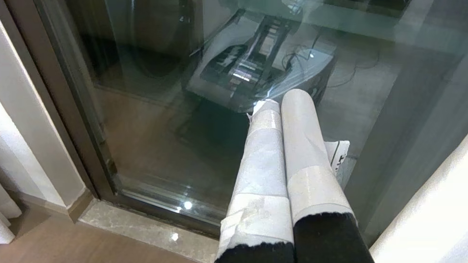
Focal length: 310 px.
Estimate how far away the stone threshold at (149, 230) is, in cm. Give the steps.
Actual size: about 7.3 cm
Edges: (145, 242), (153, 219)
Apparent size = sqrt((153 - 145)^2 + (242 - 219)^2) = 24 px
Depth = focal length * actual size / apparent size = 310 * 7.3 / 24 = 94.3 cm
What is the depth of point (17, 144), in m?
0.791
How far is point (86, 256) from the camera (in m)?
0.920
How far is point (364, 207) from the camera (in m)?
0.716
